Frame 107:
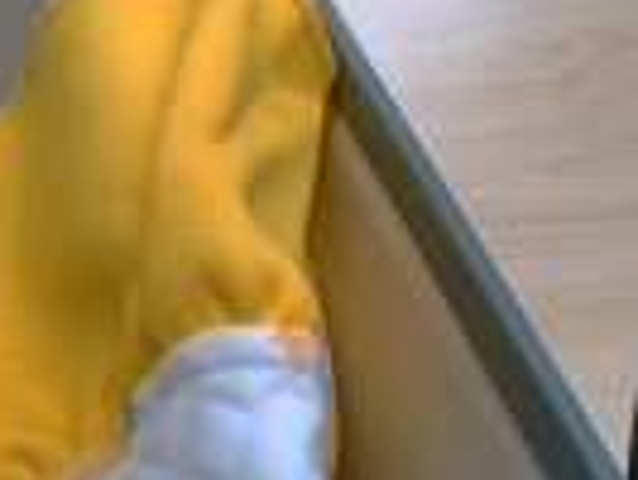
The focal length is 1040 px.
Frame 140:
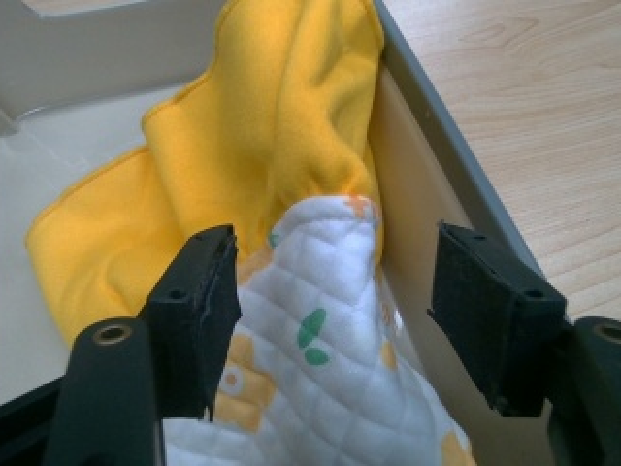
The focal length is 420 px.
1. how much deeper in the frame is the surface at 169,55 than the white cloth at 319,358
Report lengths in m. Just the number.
0.120
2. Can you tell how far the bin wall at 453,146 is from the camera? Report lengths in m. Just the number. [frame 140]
0.130
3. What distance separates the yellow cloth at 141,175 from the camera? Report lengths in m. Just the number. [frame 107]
0.165
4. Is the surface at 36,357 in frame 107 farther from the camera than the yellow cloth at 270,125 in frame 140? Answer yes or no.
yes
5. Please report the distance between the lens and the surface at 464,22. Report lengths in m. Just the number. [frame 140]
0.288
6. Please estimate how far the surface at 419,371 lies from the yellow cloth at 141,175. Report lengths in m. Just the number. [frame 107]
0.064
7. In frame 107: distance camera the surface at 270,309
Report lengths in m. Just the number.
0.153
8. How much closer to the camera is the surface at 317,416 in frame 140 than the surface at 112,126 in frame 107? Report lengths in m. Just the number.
0.062
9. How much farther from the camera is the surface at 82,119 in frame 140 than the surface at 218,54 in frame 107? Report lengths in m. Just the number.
0.058
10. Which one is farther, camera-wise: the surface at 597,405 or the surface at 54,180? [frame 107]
surface at 597,405
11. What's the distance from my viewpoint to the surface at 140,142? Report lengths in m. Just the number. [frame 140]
0.227
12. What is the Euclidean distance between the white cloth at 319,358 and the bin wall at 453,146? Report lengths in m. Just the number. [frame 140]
0.075
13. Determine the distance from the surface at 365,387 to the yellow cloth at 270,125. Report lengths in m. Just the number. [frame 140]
0.075
